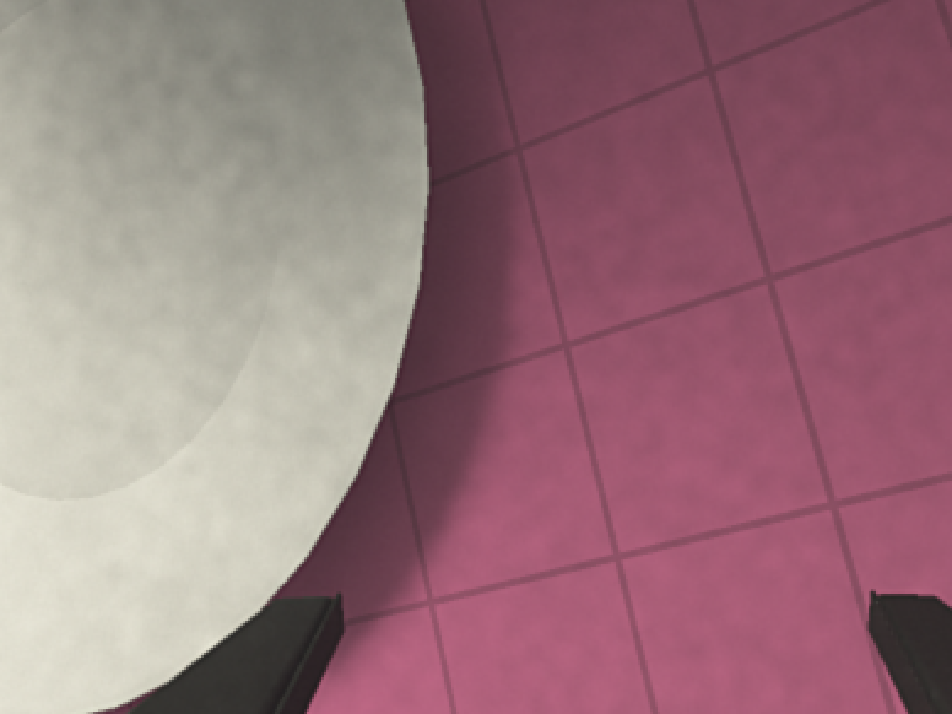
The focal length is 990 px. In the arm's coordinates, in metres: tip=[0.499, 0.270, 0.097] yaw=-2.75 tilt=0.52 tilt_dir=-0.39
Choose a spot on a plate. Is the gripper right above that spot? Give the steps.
Plate: at (106, 234)
Where the gripper would land: (719, 561)
Offset right in the image ≈ -0.150 m
Offset up in the image ≈ 0.072 m
Image right, in the arm's axes = (cos(yaw), sin(yaw)) = (cos(-2.75), sin(-2.75)) = (-0.924, -0.382)
Image up, in the arm's axes = (-sin(yaw), cos(yaw)) = (0.382, -0.924)
Move = offset right * image right + offset up * image up = -0.150 * (-0.924, -0.382) + 0.072 * (0.382, -0.924) = (0.166, -0.009) m
New position = tip + move = (0.499, 0.270) + (0.166, -0.009) = (0.665, 0.261) m
Distance to move = sqrt(0.166^2 + (-0.009)^2) = 0.166 m
Lined up (within 0.02 m)? 0.166 >= 0.02, so no
